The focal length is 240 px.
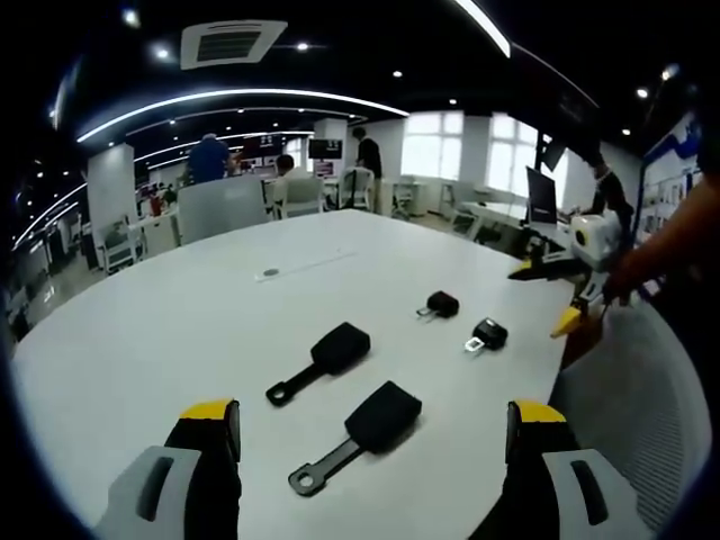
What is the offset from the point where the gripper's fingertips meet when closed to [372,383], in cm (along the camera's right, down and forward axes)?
(-0.1, 6.0, 16.3)

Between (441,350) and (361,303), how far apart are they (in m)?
0.172

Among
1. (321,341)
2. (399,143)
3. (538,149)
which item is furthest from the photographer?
(399,143)

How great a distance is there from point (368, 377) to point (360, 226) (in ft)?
2.346

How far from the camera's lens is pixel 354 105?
14.127 ft

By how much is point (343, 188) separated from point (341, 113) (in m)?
3.351

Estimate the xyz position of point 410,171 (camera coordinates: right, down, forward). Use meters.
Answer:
(0.881, -2.601, 4.818)

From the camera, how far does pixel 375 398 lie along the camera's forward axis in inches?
8.95

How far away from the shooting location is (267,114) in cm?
412.5

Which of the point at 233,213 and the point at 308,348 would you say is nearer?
the point at 308,348

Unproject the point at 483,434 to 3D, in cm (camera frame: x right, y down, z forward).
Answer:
(12.5, 16.4, 20.7)

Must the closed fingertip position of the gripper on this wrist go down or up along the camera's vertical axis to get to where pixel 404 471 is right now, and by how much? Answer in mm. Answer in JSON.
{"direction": "down", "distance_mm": 119}

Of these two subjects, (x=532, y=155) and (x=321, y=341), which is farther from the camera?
(x=532, y=155)

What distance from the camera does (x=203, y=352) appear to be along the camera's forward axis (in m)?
0.292

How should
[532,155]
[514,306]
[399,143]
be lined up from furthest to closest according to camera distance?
[399,143] > [532,155] > [514,306]

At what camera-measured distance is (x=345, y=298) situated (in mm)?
449

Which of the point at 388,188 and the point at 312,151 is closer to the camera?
the point at 312,151

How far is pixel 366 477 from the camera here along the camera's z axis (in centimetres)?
17.2

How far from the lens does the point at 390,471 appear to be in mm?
177

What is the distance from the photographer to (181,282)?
0.474 meters

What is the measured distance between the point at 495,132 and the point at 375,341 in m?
4.638

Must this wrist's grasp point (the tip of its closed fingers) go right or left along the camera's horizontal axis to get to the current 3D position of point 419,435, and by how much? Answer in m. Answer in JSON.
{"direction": "right", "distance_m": 0.048}

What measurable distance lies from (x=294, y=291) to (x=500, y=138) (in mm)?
4545

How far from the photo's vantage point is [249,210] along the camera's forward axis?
1.011 metres

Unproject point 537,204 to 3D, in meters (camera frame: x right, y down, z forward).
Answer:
(0.650, -0.327, 0.721)

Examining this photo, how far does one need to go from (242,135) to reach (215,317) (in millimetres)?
6417

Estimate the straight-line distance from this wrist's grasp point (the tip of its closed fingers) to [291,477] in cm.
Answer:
14.9
